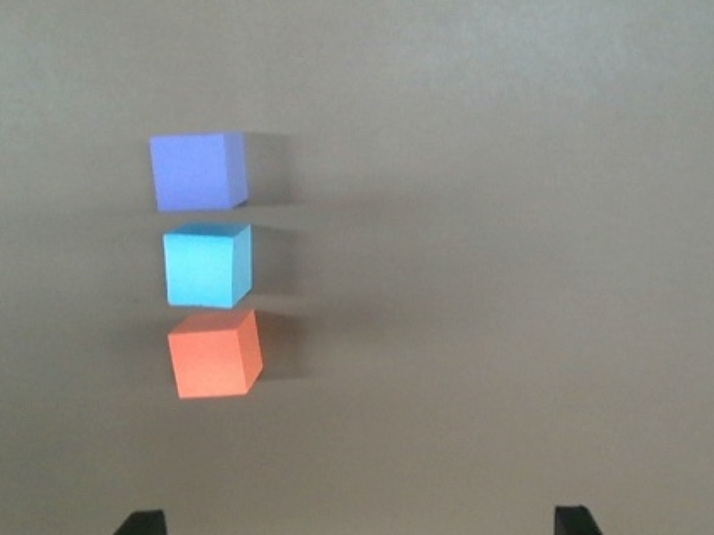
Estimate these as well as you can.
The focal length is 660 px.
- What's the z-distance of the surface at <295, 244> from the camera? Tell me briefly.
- Maybe 23.9 in.
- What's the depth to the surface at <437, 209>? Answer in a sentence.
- It's about 23.0 in away.
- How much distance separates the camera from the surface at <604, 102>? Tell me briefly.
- About 21.5 in.
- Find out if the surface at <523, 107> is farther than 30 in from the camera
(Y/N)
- N
